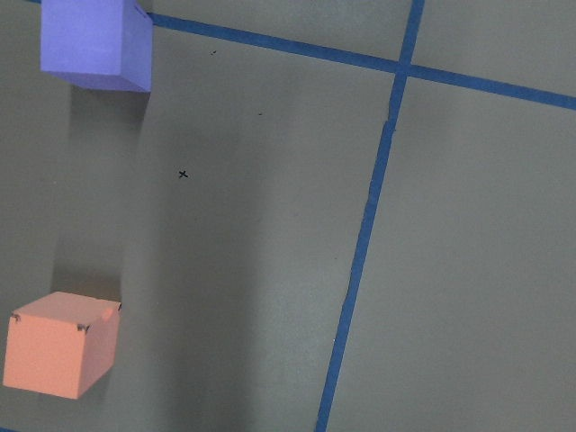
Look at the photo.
Quick one: depth of the spot at pixel 95,18?
0.296 m

Would the spot at pixel 60,252 be more than 0.2 m from the camera in this shot?
yes

Estimate the camera's range to the spot at pixel 423,122.
0.355 m

